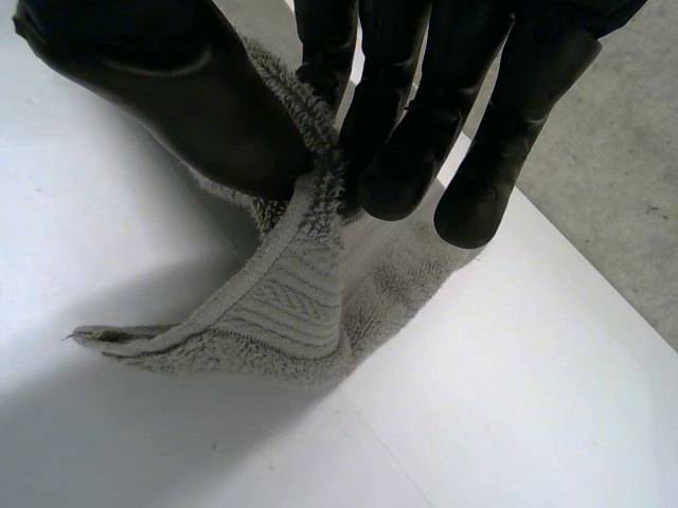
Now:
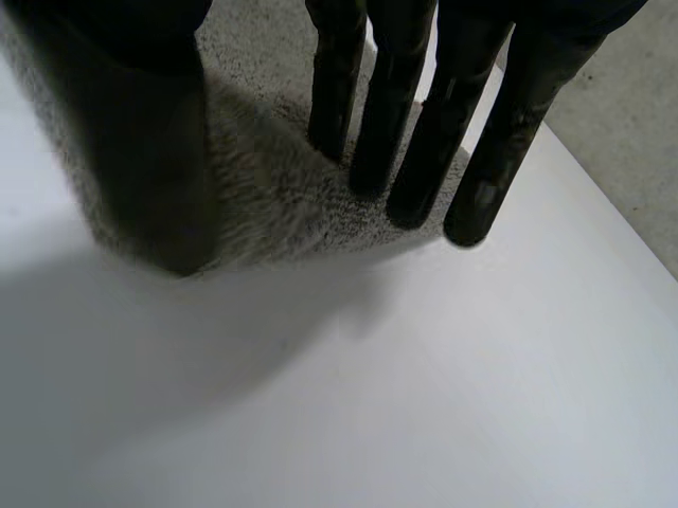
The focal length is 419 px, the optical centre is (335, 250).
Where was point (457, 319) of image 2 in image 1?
[399, 388]
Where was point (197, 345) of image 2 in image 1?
[119, 462]
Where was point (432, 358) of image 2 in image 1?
[373, 434]
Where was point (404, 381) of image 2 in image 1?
[341, 465]
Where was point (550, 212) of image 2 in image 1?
[499, 258]
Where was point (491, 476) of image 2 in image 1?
out of view
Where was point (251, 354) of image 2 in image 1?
[177, 462]
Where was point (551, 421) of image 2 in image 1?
[501, 482]
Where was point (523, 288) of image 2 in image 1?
[471, 343]
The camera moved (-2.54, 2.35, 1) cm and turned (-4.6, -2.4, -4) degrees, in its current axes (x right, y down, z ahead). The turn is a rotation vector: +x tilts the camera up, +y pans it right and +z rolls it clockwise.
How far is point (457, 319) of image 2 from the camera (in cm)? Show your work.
In image 1: (399, 388)
Lens distortion: small
Without the rotation = (399, 388) rotated by (4.6, 2.4, 4) degrees = (407, 357)
Shift in x = 407 - 457 = -50 px
Pixels from centre = 407 - 335 = 72 px
Depth = (focal length · move right - pixels from centre · move ahead) / shift = (419 · (-2.54) - 72 · 1) / (-50) = (-1064.26 - 72) / (-50) = -1136.26 / (-50) = 22.7 cm
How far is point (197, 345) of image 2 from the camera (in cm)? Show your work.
In image 1: (119, 462)
Lens distortion: small
Without the rotation = (119, 462) rotated by (4.6, 2.4, 4) degrees = (135, 404)
Shift in x = 135 - 197 = -62 px
Pixels from centre = 135 - 335 = -200 px
Depth = (focal length · move right - pixels from centre · move ahead) / shift = (419 · (-2.54) - (-200) · 1) / (-62) = (-1064.26 - (-200)) / (-62) = -864.26 / (-62) = 13.9 cm
